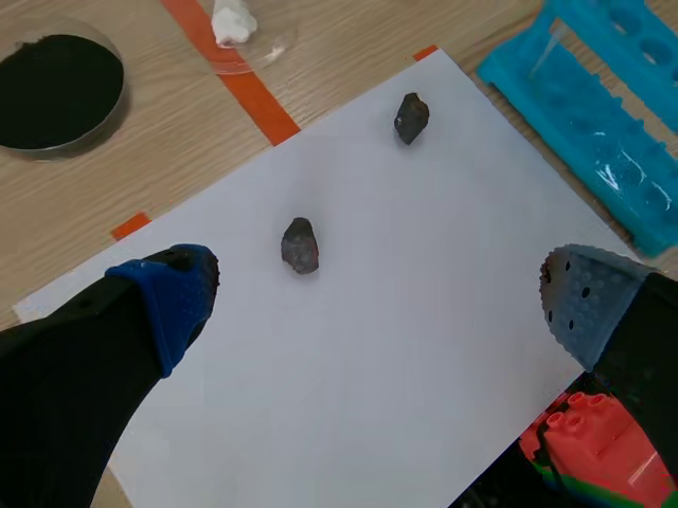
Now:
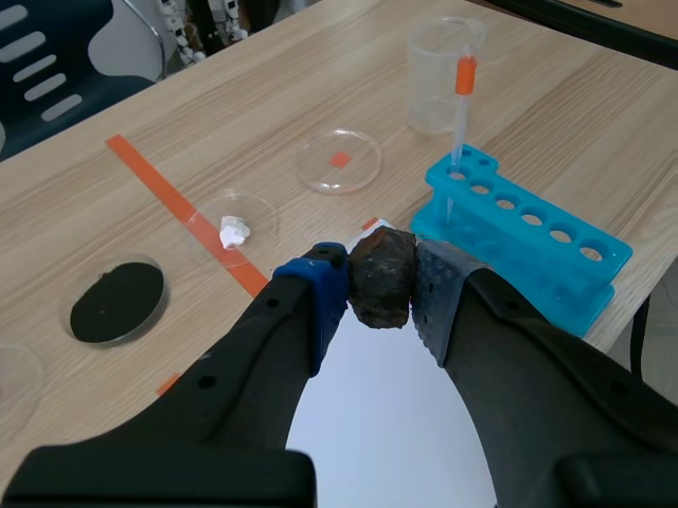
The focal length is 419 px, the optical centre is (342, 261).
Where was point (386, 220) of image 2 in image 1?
[447, 53]
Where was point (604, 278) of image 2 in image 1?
out of view
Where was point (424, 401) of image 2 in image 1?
[466, 298]
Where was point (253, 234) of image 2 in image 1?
[261, 31]
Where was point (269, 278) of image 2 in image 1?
[280, 102]
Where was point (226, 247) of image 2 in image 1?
[219, 42]
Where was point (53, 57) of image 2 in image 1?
out of view
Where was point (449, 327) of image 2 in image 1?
on the gripper
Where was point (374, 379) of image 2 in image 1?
[409, 262]
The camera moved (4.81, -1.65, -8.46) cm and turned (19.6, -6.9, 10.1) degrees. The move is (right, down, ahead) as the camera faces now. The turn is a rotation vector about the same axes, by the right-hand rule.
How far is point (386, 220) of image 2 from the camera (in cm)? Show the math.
Match in image 1: (447, 53)
Lens distortion: small
With the camera's turn undone = (447, 53) rotated by (-19.6, 6.9, -10.1) degrees = (465, 189)
Shift in x = 465 - 386 = 79 px
Pixels from centre = 465 - 342 = 123 px
Depth = (focal length × move right - pixels from centre × move ahead) / shift = (419 × 4.81 - 123 × (-8.46)) / 79 = (2015.39 - (-1040.58)) / 79 = 3055.97 / 79 = 38.7 cm
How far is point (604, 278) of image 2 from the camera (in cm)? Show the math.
Match in image 1: out of view, so can't triangulate
Estimated depth ≈ 25.5 cm
